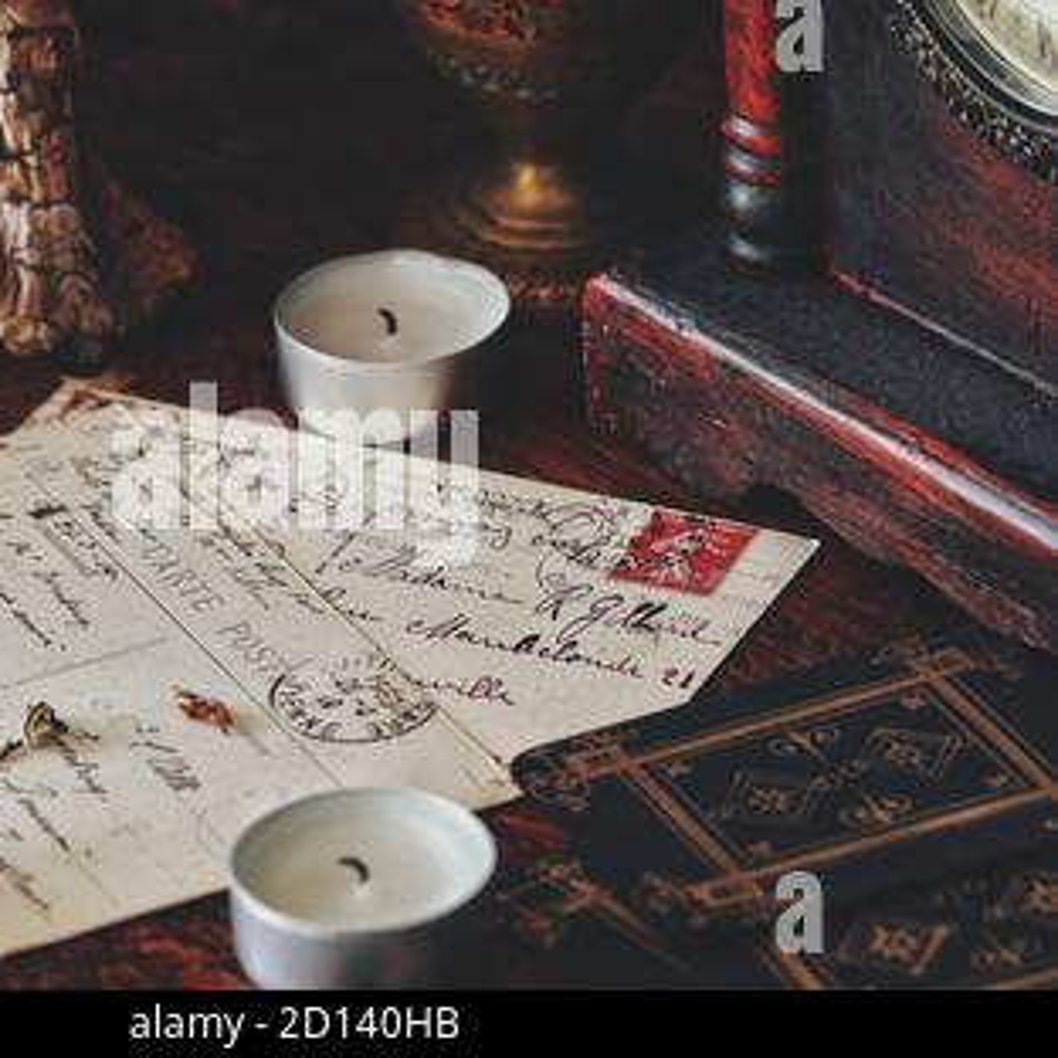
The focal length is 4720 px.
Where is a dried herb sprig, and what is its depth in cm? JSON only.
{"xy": [32, 737], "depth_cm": 72.1}
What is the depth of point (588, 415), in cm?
79.8
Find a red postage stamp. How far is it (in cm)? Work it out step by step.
Position in the image: (683, 554)
Endpoints: (615, 567), (754, 537)
Apparent span = √((754 - 615)² + (567 - 537)²) = 142 px
True span ≈ 2.3 cm
Depth = focal length × true span / apparent span = 4720 × 2.3 / 142 = 76.5 cm
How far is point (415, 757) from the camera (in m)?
0.715
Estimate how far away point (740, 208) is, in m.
0.776
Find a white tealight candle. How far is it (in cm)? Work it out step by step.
Position in the image: (357, 890)
Endpoints: (235, 920), (493, 856)
Apparent span = √((493 - 235)² + (920 - 856)²) = 266 px
True span ≈ 3.8 cm
Depth = focal length × true span / apparent span = 4720 × 3.8 / 266 = 67.4 cm
